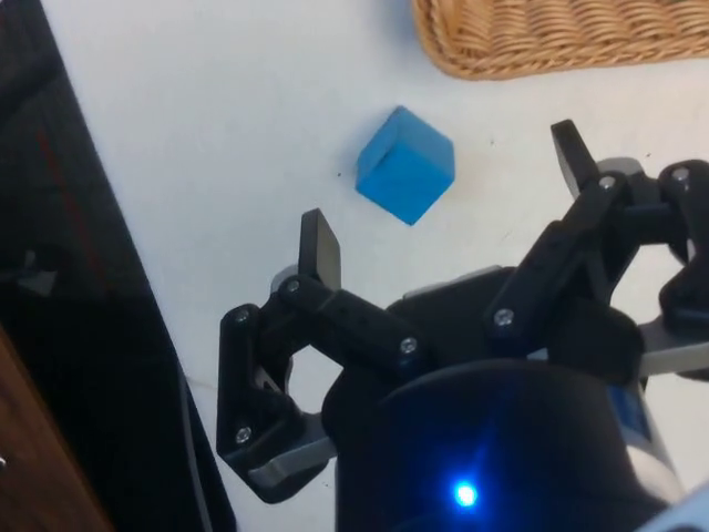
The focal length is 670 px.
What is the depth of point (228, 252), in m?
0.56
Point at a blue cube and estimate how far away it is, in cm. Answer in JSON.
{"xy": [407, 163], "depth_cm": 43.7}
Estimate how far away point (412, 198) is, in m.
0.45
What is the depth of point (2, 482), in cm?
84.9
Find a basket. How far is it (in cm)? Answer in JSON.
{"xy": [476, 39], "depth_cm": 38.2}
